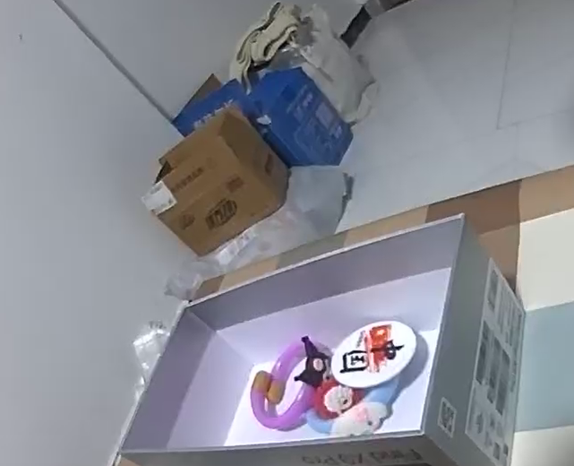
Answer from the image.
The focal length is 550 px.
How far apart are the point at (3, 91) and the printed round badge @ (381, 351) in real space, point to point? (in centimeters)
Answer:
119.6cm
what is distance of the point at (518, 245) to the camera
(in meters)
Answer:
0.266m
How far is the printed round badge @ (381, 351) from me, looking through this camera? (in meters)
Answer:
0.247m
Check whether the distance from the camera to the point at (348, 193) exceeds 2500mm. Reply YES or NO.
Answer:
NO
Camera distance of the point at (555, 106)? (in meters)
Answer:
1.096m
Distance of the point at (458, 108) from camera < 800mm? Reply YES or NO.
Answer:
NO
